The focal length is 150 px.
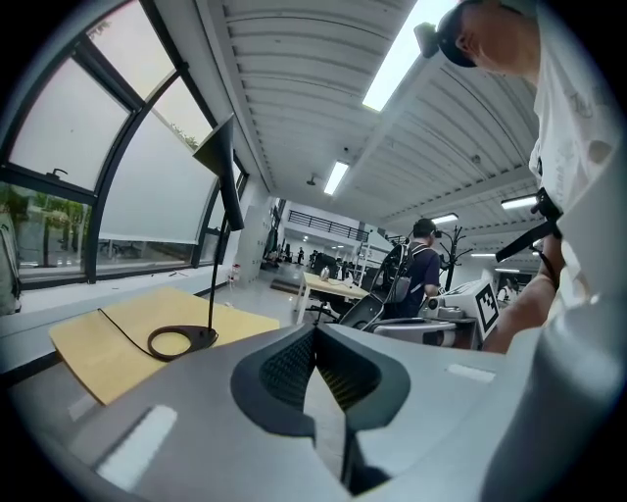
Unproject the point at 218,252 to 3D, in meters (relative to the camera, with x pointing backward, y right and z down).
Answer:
(-0.376, -0.262, 0.002)

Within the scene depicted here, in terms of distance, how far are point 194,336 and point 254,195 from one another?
136.80 inches

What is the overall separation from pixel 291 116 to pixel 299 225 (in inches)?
130.68

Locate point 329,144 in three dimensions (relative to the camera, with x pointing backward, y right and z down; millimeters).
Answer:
(-2077, 284, -1740)

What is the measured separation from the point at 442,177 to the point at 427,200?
0.893 meters

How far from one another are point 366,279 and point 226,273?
2742 mm

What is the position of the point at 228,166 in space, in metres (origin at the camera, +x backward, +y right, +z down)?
(-0.316, -0.212, -0.218)

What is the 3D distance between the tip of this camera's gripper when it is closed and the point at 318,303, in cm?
313.5

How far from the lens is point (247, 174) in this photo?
121.15 inches

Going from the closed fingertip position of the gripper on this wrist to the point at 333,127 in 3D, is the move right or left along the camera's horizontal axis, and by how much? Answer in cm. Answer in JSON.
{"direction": "right", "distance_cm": 29.3}

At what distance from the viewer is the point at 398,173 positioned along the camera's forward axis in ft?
7.306

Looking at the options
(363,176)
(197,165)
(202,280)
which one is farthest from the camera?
(363,176)

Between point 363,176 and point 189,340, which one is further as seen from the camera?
point 363,176

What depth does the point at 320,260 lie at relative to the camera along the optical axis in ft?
9.624

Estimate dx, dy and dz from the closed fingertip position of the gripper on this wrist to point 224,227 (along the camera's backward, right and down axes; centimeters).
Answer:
(-26.8, -25.4, -12.1)

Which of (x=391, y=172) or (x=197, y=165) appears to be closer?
(x=197, y=165)

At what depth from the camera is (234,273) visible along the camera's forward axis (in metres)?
2.875

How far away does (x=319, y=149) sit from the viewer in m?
2.256

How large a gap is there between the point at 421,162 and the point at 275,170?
9.952 feet

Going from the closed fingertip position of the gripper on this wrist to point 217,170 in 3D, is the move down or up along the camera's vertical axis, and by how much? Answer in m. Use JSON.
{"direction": "up", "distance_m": 0.260}

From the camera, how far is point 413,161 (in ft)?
5.960

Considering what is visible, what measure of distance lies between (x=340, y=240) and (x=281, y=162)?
3019mm

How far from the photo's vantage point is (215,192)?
2.147 meters

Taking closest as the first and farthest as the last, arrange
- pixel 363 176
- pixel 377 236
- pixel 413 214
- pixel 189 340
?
pixel 189 340 < pixel 363 176 < pixel 413 214 < pixel 377 236

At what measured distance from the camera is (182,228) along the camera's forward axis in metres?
1.698

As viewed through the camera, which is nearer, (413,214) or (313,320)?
(313,320)

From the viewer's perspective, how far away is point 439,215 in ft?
9.208
